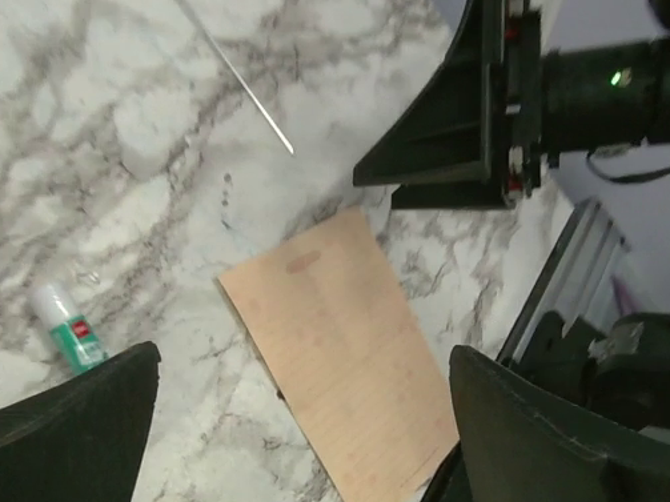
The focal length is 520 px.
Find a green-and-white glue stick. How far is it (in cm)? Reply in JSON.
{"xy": [57, 312], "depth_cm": 27.3}
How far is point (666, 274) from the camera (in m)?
0.674
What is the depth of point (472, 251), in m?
0.511
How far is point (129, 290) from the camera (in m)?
0.315
